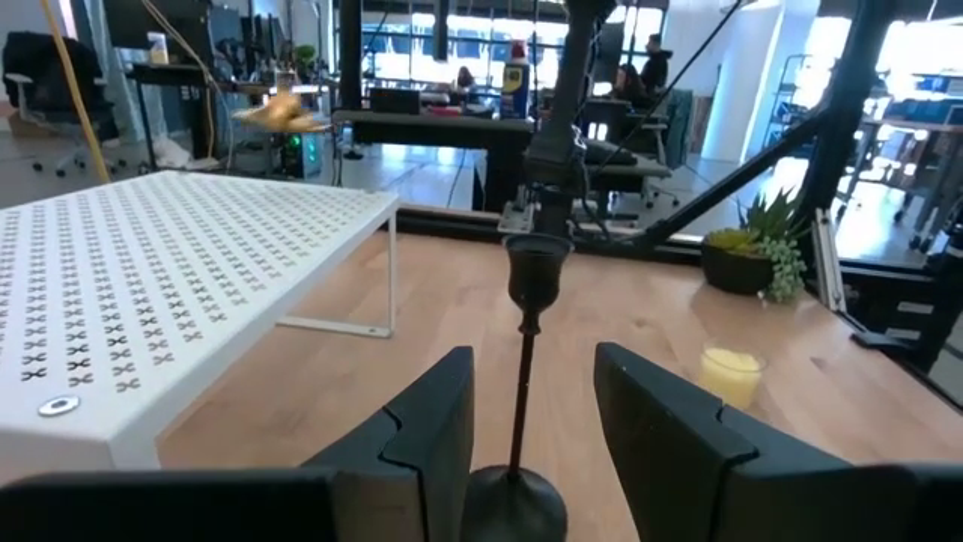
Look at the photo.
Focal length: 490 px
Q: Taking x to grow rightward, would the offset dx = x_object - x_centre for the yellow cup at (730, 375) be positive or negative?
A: positive
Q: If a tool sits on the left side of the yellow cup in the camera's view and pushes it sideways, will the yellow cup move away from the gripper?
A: yes
